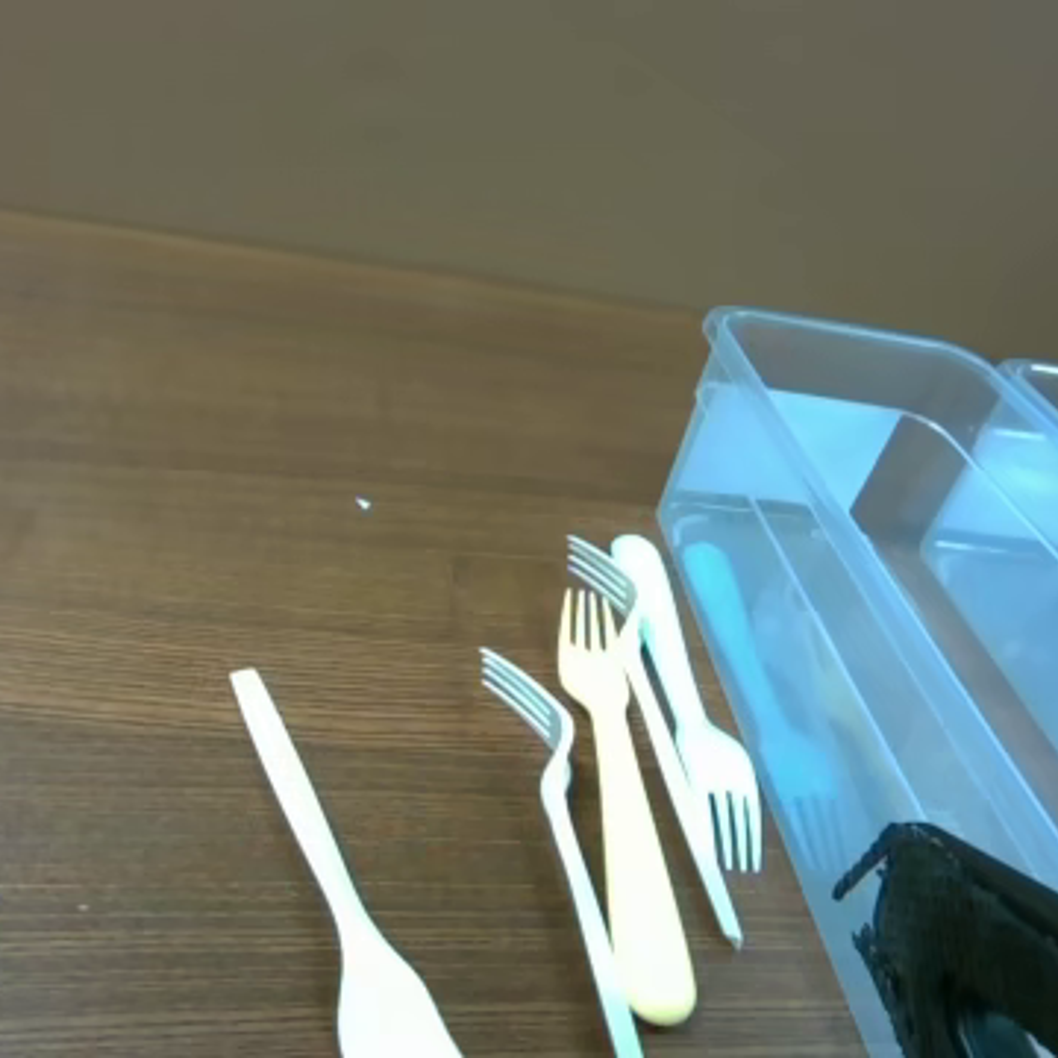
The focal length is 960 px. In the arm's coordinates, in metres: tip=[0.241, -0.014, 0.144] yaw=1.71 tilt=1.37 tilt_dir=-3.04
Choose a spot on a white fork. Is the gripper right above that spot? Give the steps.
White fork: at (521, 692)
Where the gripper would land: below the image
Gap right in the image ≈ 0.065 m
Gap up in the image ≈ 0.179 m
Image right, in the arm's axes = (cos(yaw), sin(yaw)) = (cos(1.71), sin(1.71)) = (-0.139, 0.990)
Image up, in the arm's axes = (-sin(yaw), cos(yaw)) = (-0.990, -0.139)
Move = gap right × image right + gap up × image up = 0.065 × (-0.139, 0.990) + 0.179 × (-0.990, -0.139) = (-0.186, 0.039) m
Goal = tip + move = (0.241, -0.014) + (-0.186, 0.039) = (0.055, 0.025) m
Distance to move = √((-0.186)² + 0.039²) = 0.190 m
Lined up (within 0.02 m)? 0.190 ≥ 0.02, so no
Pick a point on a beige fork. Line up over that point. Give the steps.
Beige fork: at (645, 915)
Where the gripper would land: below the image
Gap right in the image ≈ 0.094 m
Gap up in the image ≈ 0.093 m
Image right, in the arm's axes = (cos(yaw), sin(yaw)) = (cos(1.71), sin(1.71)) = (-0.139, 0.990)
Image up, in the arm's axes = (-sin(yaw), cos(yaw)) = (-0.990, -0.139)
Move = gap right × image right + gap up × image up = 0.094 × (-0.139, 0.990) + 0.093 × (-0.990, -0.139) = (-0.105, 0.080) m
Goal = tip + move = (0.241, -0.014) + (-0.105, 0.080) = (0.136, 0.066) m
Distance to move = √((-0.105)² + 0.080²) = 0.132 m
Lined up already (within 0.02 m)? 0.132 ≥ 0.02, so no
